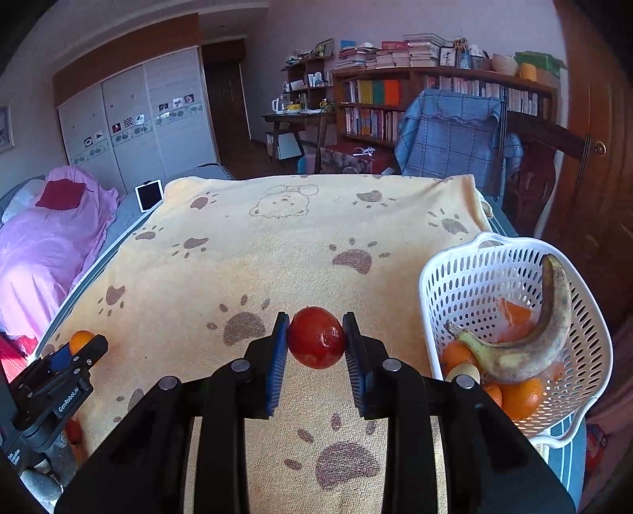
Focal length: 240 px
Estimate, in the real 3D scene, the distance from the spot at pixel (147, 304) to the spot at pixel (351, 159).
about 136.1 cm
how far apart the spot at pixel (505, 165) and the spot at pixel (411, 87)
about 71.8 cm
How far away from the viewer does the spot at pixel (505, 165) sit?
about 70.7 cm
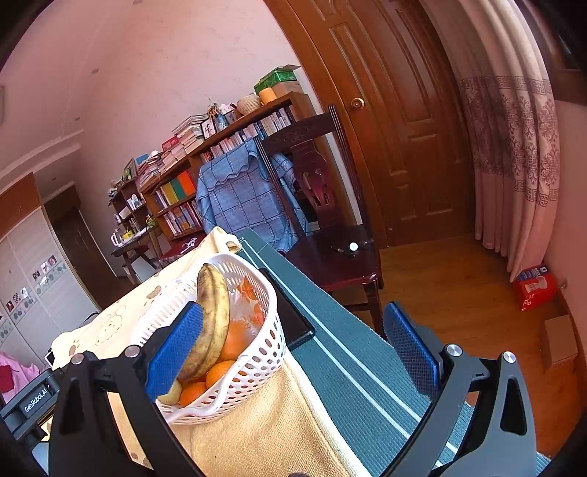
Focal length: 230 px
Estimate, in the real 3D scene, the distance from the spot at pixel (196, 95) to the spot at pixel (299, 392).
about 180.3 cm
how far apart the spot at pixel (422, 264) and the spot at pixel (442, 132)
about 77.6 cm
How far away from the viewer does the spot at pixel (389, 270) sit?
about 126.2 cm
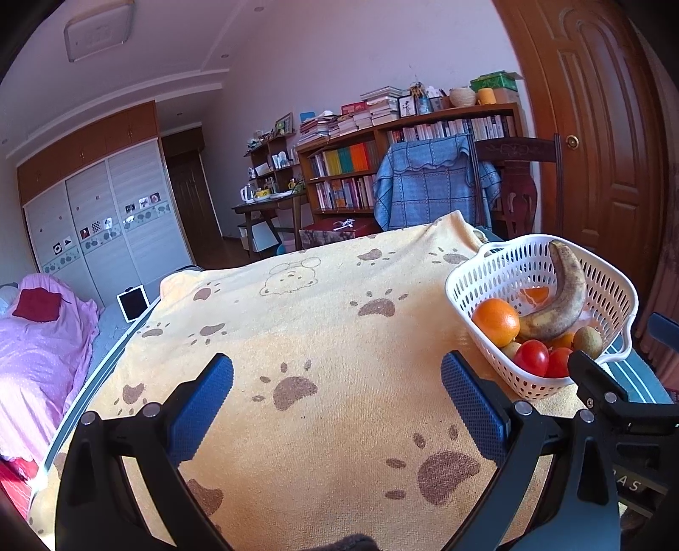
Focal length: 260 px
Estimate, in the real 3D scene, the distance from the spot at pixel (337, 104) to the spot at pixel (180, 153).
about 404.2 cm
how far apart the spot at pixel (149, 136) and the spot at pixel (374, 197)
about 335.0 cm
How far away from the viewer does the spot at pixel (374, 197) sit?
about 133.4 cm
